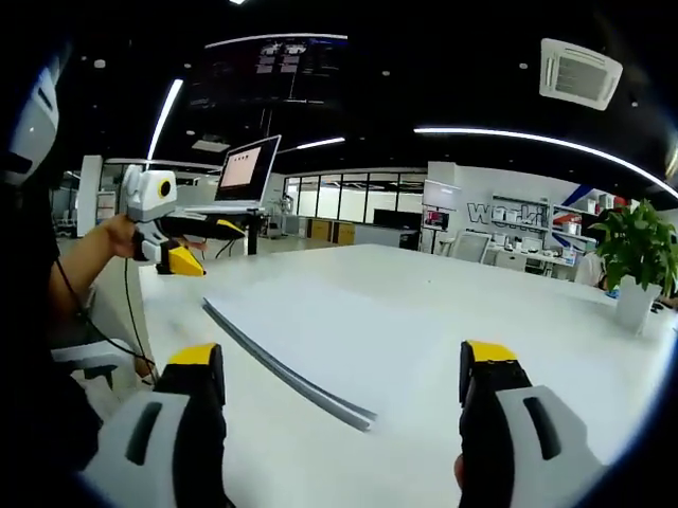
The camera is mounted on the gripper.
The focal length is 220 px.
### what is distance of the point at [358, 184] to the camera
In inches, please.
223 inches

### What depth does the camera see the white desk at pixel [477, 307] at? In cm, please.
39 centimetres

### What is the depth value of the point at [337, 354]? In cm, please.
20 centimetres

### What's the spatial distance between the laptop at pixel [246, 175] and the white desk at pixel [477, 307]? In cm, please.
77 centimetres

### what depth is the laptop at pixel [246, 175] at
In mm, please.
684 millimetres

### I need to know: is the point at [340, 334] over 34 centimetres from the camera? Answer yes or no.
no

